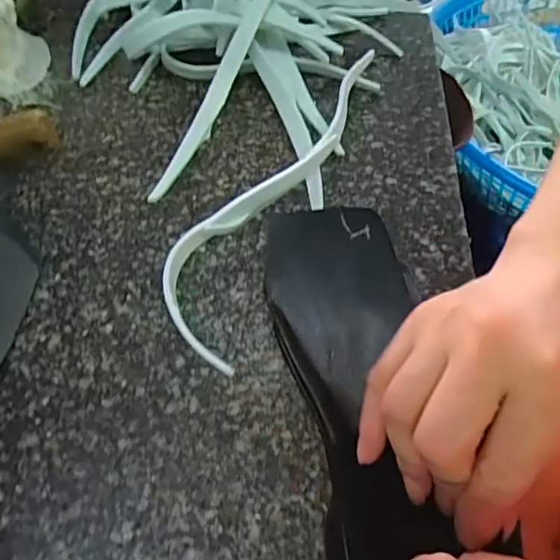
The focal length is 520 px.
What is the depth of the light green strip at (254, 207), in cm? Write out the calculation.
Opposite edges: (372, 49), (220, 372)
True size ≈ 22.5 cm
Size in pixels = √((372 - 220)² + (372 - 49)²) = 357 px
Distance from the camera = focal length · true size / size in pixels = 520 · 22.5 / 357 = 32.8 cm
